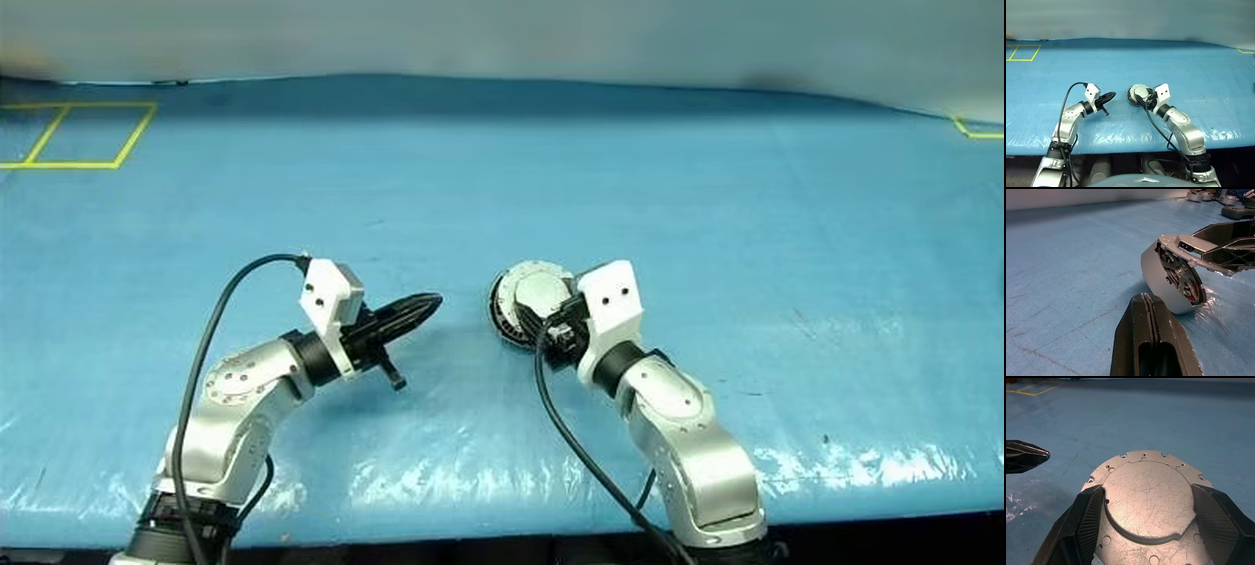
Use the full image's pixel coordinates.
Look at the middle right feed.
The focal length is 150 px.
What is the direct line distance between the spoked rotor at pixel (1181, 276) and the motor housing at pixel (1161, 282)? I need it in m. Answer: Straight line: 0.038 m.
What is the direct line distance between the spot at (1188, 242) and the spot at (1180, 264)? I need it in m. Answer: Straight line: 0.028 m.
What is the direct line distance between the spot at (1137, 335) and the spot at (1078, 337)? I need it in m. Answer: Straight line: 0.103 m.
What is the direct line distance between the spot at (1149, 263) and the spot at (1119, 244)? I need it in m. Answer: Straight line: 0.176 m.
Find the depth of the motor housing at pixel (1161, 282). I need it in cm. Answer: It's 14.9 cm away.
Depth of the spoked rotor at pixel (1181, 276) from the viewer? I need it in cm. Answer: The spoked rotor at pixel (1181, 276) sits about 17.4 cm away.
